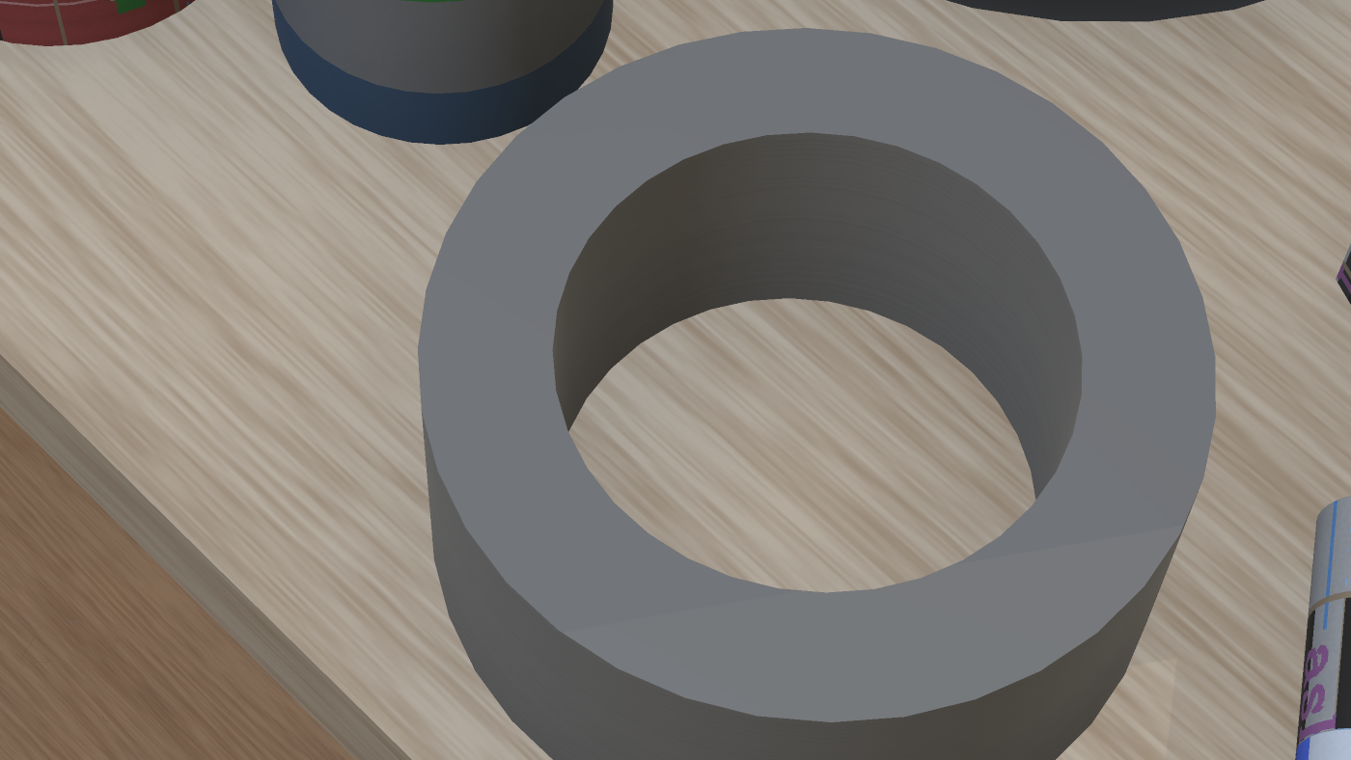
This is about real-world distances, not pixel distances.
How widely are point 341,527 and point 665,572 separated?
7.5cm

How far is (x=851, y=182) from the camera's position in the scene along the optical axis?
0.465m

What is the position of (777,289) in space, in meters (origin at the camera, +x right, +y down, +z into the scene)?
(0.017, -0.015, 0.493)

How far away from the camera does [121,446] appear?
0.479 meters

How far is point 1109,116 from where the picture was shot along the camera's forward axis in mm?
516

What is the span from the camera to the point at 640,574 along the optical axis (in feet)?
1.369

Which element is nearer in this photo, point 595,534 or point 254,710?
point 595,534

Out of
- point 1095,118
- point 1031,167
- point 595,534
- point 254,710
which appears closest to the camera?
point 595,534

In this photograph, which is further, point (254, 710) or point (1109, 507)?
point (254, 710)

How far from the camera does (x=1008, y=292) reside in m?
0.463

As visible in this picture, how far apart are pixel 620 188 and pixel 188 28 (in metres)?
0.108

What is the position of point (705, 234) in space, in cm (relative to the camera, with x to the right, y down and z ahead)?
(0.5, -2.3, 47.3)

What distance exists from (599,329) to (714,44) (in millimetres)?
48

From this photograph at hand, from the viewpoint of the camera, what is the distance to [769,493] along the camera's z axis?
478mm

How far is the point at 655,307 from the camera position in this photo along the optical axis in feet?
1.588

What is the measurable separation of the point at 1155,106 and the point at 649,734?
0.158m

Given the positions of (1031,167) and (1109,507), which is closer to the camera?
(1109,507)

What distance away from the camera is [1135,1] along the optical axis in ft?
1.649

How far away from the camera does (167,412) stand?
18.98 inches

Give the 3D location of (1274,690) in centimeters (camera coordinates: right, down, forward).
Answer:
(9.1, 4.7, 46.4)

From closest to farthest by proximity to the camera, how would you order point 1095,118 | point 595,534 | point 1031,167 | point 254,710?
1. point 595,534
2. point 1031,167
3. point 1095,118
4. point 254,710

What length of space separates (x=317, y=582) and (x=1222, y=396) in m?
0.148

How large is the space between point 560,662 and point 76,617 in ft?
2.988
